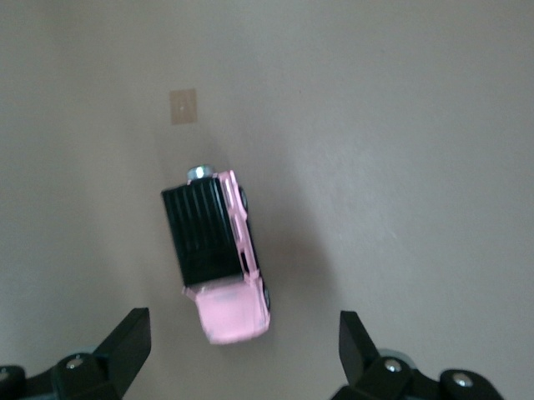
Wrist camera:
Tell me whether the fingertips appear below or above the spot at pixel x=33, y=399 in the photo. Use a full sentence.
The fingertips appear above the spot at pixel x=33, y=399 in the photo.
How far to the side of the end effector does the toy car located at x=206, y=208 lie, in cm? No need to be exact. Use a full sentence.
With respect to the gripper tips, the lateral displacement of the toy car located at x=206, y=208 is 3 cm to the left.
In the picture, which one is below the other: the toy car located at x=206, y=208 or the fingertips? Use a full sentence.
In the picture, the fingertips are below the toy car located at x=206, y=208.
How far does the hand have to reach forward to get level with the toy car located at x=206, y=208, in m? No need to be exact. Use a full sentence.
Ignoring sideways offset, the toy car located at x=206, y=208 is ahead of the fingertips along the gripper's pointing direction by 0.05 m.
